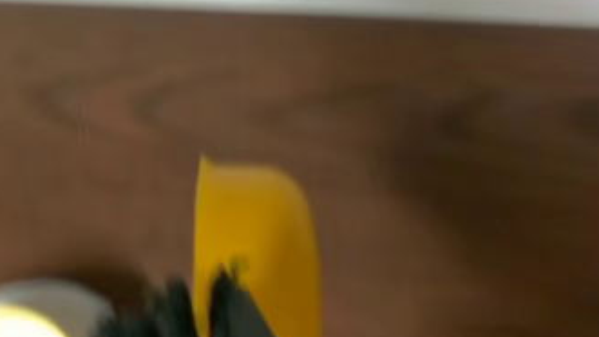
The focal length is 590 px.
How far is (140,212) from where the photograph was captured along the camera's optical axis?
0.429 m

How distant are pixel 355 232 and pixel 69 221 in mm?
210

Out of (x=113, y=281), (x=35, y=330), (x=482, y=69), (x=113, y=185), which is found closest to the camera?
(x=35, y=330)

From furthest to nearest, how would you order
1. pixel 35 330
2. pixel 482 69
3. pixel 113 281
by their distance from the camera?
1. pixel 482 69
2. pixel 113 281
3. pixel 35 330

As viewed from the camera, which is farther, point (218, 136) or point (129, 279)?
point (218, 136)

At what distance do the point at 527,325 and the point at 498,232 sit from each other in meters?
0.060

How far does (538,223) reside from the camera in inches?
17.01

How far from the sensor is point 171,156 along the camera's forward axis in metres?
0.448

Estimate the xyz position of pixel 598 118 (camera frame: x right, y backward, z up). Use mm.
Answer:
(209, -464, 37)

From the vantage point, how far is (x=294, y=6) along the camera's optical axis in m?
0.505

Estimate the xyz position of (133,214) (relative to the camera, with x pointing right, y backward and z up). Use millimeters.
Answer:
(-124, -428, -35)

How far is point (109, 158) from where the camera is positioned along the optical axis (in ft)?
1.465

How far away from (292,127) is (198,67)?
0.096m

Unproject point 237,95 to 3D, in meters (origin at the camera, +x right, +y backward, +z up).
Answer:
(-0.050, -0.470, 0.059)

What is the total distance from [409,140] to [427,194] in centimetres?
4.3

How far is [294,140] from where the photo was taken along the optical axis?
1.492 feet

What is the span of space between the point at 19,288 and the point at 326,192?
0.736ft

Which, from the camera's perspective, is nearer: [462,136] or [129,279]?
[129,279]

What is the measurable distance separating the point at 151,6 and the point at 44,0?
0.349 feet

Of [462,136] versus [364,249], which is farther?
[462,136]

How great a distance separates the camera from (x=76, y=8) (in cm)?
50.7

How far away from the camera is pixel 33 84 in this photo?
473 millimetres

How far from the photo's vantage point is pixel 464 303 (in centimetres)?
41.0
